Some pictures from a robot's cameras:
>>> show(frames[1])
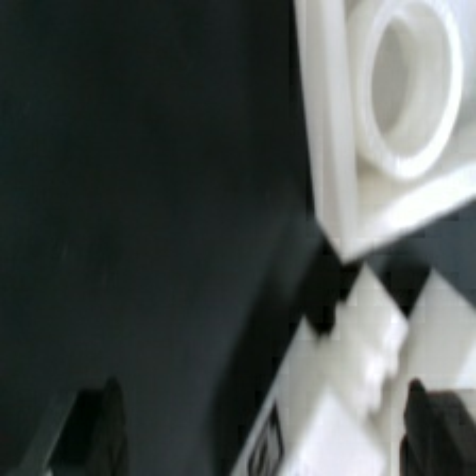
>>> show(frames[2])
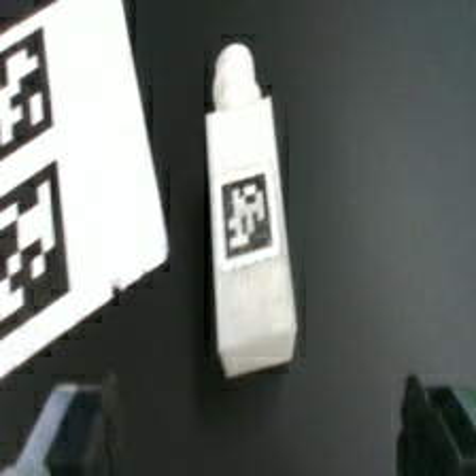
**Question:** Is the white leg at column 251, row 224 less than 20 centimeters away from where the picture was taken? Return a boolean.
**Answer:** True

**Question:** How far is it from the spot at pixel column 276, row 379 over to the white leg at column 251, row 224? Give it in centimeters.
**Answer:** 4.3

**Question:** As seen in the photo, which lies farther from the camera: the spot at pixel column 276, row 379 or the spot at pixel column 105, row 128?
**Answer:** spot at pixel column 105, row 128

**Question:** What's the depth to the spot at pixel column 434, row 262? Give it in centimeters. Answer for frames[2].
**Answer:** 16.0

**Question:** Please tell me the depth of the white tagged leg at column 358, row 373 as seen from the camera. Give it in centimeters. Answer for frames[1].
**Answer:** 12.2

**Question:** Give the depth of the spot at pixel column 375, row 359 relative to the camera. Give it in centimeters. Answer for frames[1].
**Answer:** 12.1

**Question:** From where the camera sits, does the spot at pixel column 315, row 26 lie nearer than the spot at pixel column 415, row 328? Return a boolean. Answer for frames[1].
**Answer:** True

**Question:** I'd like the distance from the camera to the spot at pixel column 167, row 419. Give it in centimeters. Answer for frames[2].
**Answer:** 15.2

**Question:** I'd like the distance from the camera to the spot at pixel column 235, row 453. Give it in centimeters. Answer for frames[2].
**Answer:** 14.6

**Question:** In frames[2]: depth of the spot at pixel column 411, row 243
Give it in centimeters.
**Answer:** 16.4

